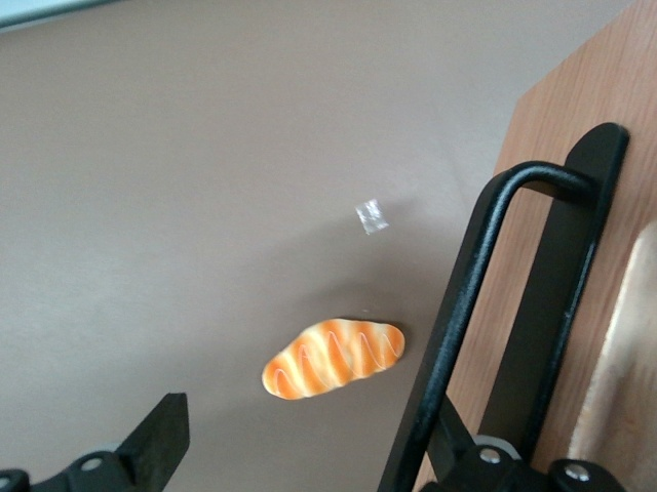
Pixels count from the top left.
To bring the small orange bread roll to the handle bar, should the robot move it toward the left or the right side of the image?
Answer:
Right
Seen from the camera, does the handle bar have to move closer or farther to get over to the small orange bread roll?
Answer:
Farther
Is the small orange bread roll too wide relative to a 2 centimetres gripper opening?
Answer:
Yes
